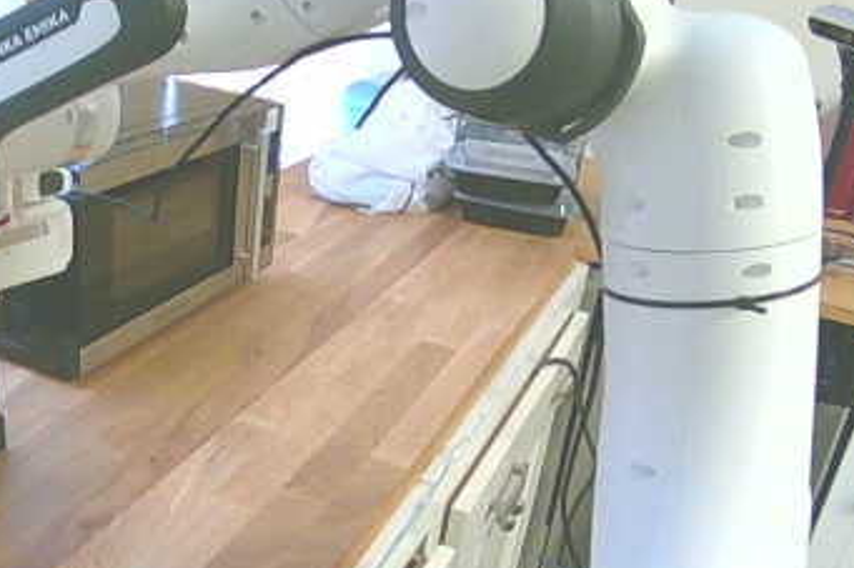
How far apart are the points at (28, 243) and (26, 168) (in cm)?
18.0
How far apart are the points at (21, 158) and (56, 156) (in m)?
0.034
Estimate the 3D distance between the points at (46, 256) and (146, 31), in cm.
37.3
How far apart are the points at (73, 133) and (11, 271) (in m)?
0.195
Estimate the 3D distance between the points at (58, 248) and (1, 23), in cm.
32.2
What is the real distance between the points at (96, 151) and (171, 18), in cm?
20.7
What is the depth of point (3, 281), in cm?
85.9
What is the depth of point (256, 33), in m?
0.577
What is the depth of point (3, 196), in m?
0.797
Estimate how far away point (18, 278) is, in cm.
87.3
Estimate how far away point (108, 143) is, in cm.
75.5
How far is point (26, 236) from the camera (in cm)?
86.8
